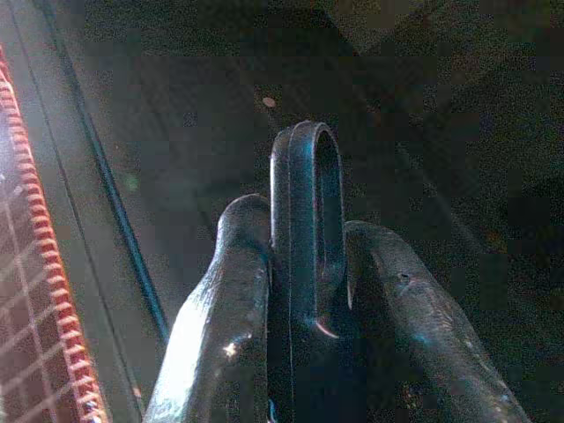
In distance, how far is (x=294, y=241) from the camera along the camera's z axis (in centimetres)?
7.4

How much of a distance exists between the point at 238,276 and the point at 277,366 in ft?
0.06

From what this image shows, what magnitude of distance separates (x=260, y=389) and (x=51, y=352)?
1.825ft

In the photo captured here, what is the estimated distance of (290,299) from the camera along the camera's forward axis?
0.07 meters

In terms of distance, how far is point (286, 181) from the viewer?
7.9cm

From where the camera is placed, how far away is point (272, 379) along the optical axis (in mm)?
69

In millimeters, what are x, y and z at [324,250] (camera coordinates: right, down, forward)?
(8, 8, 75)

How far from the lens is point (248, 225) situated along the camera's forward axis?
3.18 inches

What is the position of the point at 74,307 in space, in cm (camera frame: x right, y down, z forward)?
(-30.9, 14.2, 52.5)

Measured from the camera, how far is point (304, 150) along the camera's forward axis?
77 millimetres

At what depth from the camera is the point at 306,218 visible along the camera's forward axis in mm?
75

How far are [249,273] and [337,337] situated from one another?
0.070 feet

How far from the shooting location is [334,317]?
0.07 metres

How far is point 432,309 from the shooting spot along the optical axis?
0.06 metres

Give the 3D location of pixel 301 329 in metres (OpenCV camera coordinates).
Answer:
(0.003, 0.023, 0.071)

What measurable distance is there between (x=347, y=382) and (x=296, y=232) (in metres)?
0.03
